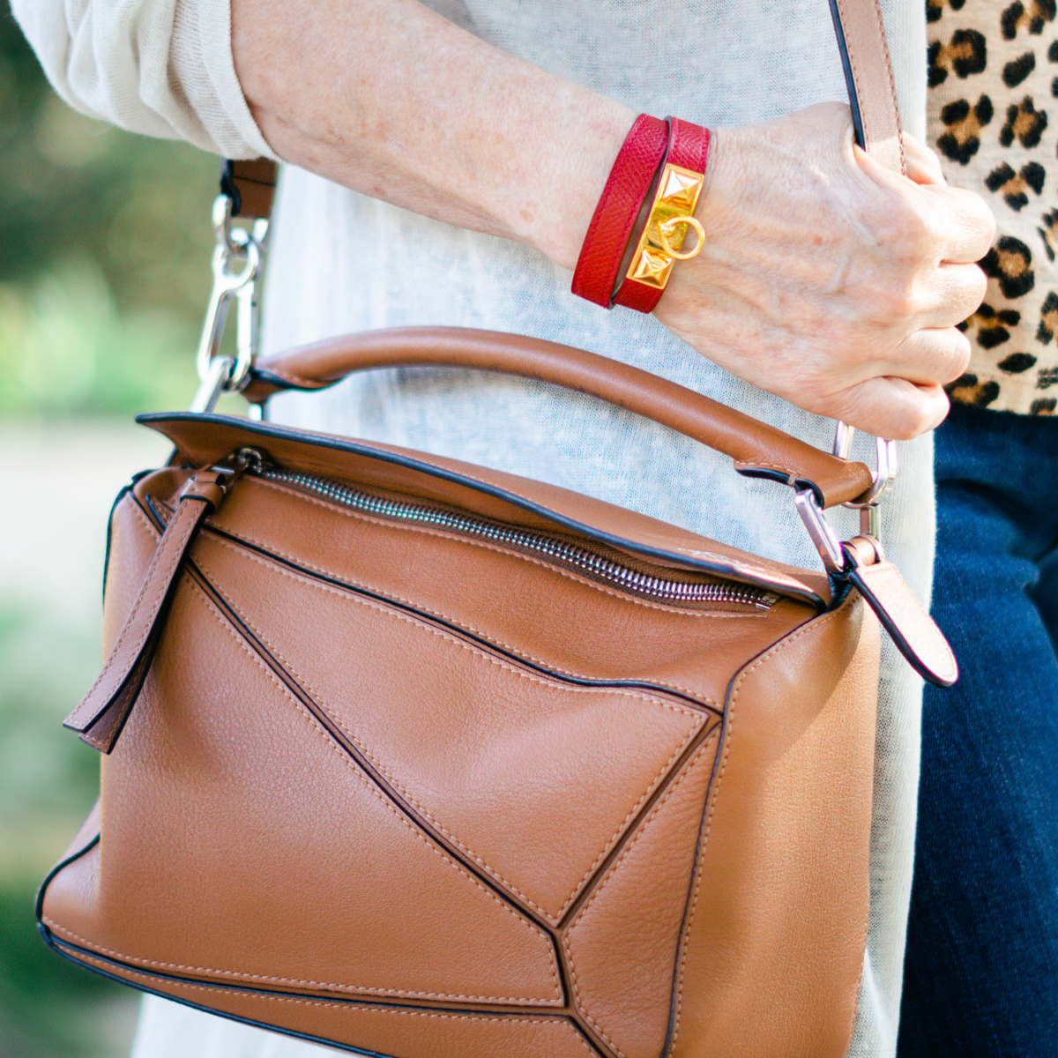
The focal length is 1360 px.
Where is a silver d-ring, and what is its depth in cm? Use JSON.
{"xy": [880, 469], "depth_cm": 41.1}
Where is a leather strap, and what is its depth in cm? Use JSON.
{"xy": [569, 374], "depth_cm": 43.3}
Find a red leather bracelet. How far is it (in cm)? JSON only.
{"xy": [619, 210], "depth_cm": 39.5}
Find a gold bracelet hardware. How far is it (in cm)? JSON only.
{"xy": [667, 227], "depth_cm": 39.7}
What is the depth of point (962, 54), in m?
0.43
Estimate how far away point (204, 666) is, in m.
0.43
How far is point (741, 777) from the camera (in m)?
0.36
